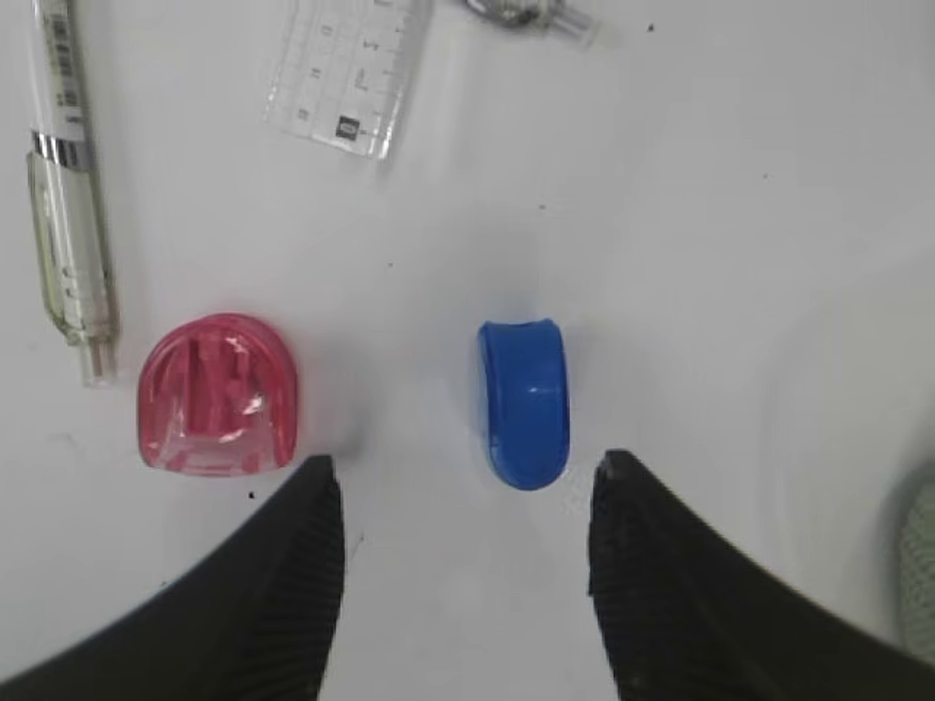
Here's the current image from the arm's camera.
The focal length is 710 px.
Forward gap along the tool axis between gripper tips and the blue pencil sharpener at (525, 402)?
Approximately 1.6 inches.
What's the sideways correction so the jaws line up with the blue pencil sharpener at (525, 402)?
Maybe 0.6 inches to the right.
